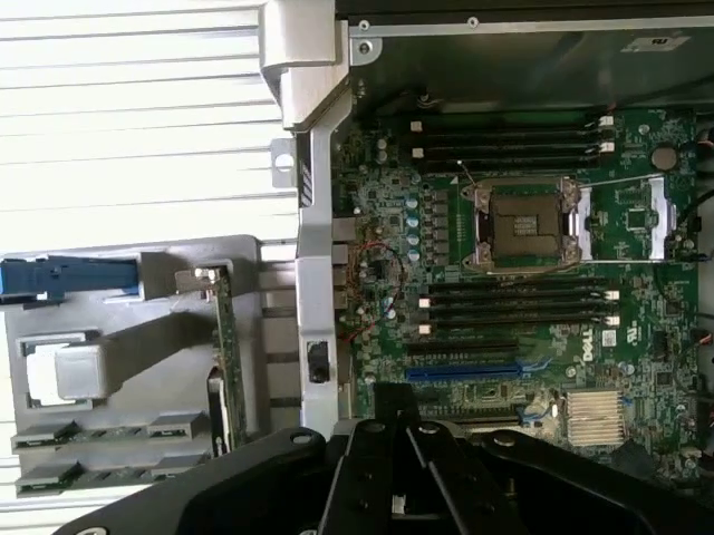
Q1. What is the distance between the camera and the cpu @ (x=61, y=373)? Measure in millimeters. Roughly is fine. Answer in JSON.
A1. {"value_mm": 230}

Q2. Not the pixel distance, the real one: how far is the cpu @ (x=61, y=373) from the surface at (x=92, y=323)? Measure in millimeters. Roughly is fine. Answer in JSON.
A2. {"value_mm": 151}

Q3. Give me the depth of the surface at (x=385, y=329). Measure in millimeters. Roughly is fine. Answer in JSON.
A3. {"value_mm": 360}

Q4. So how far away from us is the surface at (x=150, y=279) in this picture? Measure in millimeters. Roughly is fine. Answer in JSON.
A4. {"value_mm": 339}

Q5. What's the front-to-back distance from the surface at (x=321, y=298) to the surface at (x=44, y=62), relative to the camera? Measure in millimeters. Roughly is fine. Answer in JSON.
A5. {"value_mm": 160}

Q6. Estimate the real-world distance between the surface at (x=473, y=193) and the surface at (x=161, y=64). Measure in millimeters. Roughly is fine. Answer in JSON.
A6. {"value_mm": 281}

Q7. I want to know how far the surface at (x=385, y=329) is from the surface at (x=150, y=279). Measure in millimeters. Roughly is fine. Answer in JSON.
A7. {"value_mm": 189}

